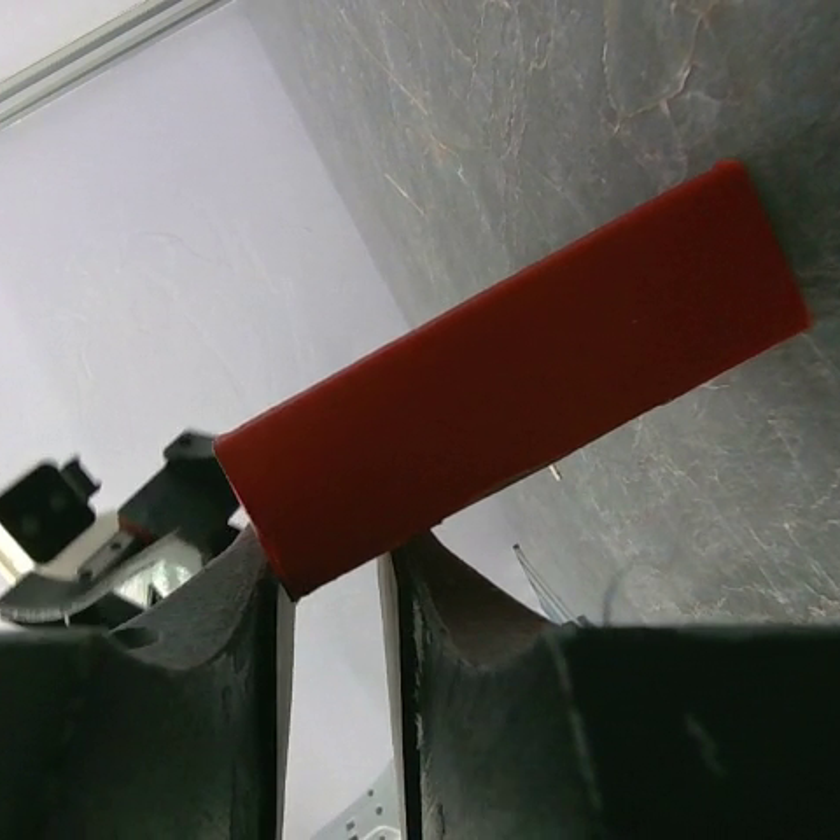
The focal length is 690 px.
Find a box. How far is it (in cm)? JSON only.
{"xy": [510, 392], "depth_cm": 9.7}
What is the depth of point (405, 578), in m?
0.105
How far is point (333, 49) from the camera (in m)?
0.329
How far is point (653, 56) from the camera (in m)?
0.095
